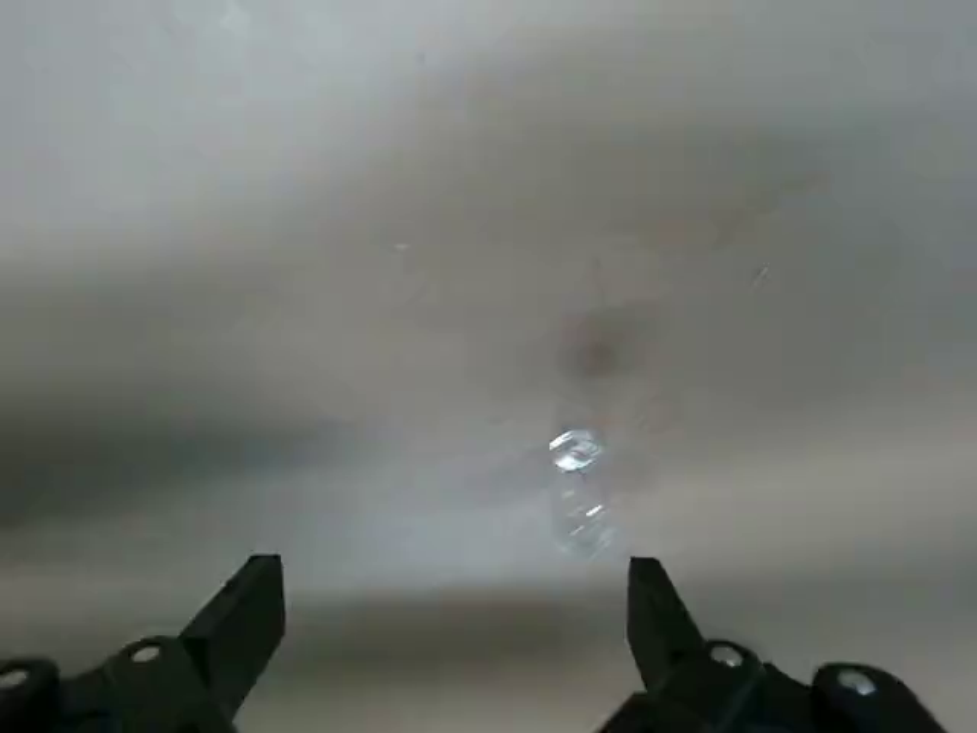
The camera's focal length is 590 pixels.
Question for the scene: gripper goes 50 centimetres ahead in its facing direction — is the sample vial @ (582,489) still beyond it? (yes/no) Answer: No
My fingers vs the sample vial @ (582,489): how far apart, left to right? Measure in centimeters. Answer: Right by 5.9 centimetres
